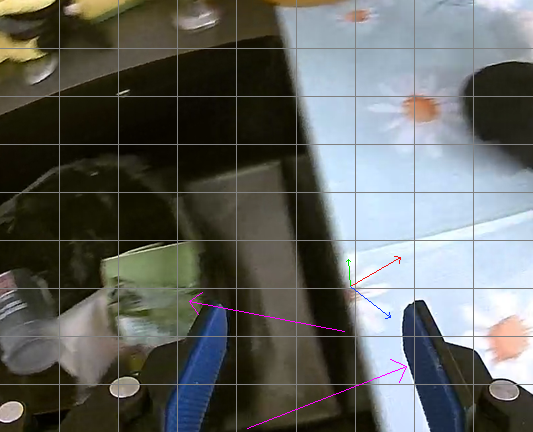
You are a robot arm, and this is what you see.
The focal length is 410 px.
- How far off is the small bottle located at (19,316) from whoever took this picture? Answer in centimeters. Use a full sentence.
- The small bottle located at (19,316) lies at roughly 28.5 cm from the camera.
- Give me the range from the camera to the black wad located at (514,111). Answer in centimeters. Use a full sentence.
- The black wad located at (514,111) has a depth from the camera of 19.9 cm.
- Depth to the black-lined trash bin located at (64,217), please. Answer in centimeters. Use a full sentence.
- The camera sees the black-lined trash bin located at (64,217) at a depth of 36.7 cm.
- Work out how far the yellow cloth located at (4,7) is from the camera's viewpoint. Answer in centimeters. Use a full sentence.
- From the lens, the yellow cloth located at (4,7) is about 25.8 cm away.
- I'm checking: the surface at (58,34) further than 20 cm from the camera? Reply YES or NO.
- YES
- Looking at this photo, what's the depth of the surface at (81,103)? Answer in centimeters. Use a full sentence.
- The surface at (81,103) has a depth from the camera of 29.5 cm.
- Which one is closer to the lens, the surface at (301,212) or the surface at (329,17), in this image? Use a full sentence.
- Between the surface at (301,212) and the surface at (329,17), the one closer to the camera is the surface at (329,17).
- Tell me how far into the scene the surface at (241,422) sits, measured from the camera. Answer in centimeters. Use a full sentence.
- The surface at (241,422) is at a depth of 36.2 cm.
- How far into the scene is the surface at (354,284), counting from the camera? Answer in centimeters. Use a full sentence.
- The surface at (354,284) lies at roughly 21.3 cm from the camera.
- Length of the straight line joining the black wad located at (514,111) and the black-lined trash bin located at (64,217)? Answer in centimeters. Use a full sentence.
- A straight line from the black wad located at (514,111) to the black-lined trash bin located at (64,217) would be 38.5 cm long.
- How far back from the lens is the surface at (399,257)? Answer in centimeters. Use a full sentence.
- In camera coordinates, the surface at (399,257) has a depth of 21.6 cm.
